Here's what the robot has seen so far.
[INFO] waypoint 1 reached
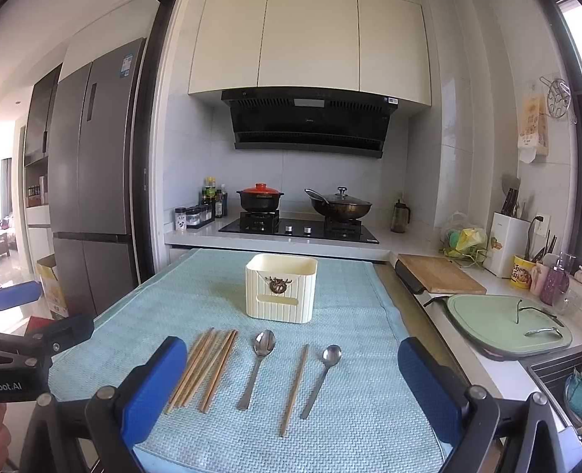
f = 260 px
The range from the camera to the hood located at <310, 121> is 51 in.
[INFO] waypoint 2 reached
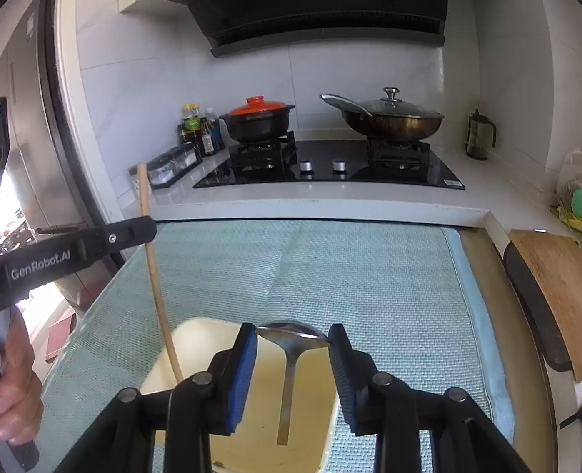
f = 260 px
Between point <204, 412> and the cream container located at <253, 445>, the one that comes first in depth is point <204, 412>.
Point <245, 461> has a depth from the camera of 8 in.
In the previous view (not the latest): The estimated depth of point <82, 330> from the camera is 4 in.
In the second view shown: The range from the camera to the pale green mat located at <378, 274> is 16 in.
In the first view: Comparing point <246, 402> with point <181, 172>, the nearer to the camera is point <246, 402>.
